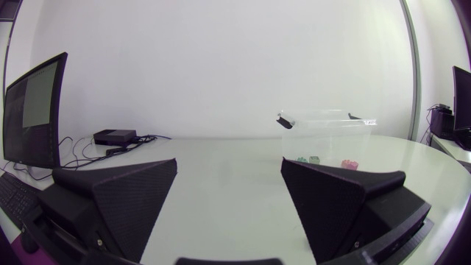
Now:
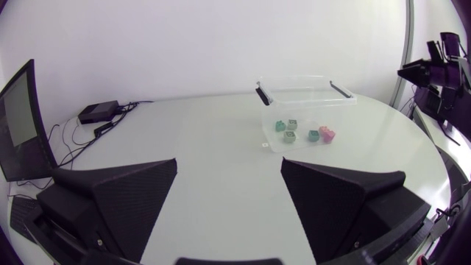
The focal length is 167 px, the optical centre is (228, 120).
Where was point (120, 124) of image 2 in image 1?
[134, 151]
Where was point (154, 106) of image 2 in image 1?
[172, 142]
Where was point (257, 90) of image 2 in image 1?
[279, 120]
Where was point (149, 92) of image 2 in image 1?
[169, 128]
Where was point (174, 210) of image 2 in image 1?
[175, 232]
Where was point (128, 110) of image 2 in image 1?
[145, 141]
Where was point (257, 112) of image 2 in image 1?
[278, 152]
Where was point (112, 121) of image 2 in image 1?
[127, 147]
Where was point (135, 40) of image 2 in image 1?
[162, 74]
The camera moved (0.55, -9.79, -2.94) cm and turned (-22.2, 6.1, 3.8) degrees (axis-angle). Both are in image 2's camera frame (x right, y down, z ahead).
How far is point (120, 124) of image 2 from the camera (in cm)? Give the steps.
Same point in image 1: (134, 151)
Lens distortion: too large to triangulate
Depth: about 63.1 cm
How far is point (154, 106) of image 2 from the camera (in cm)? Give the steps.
Same point in image 1: (172, 142)
Lens distortion: too large to triangulate
Depth: about 75.0 cm
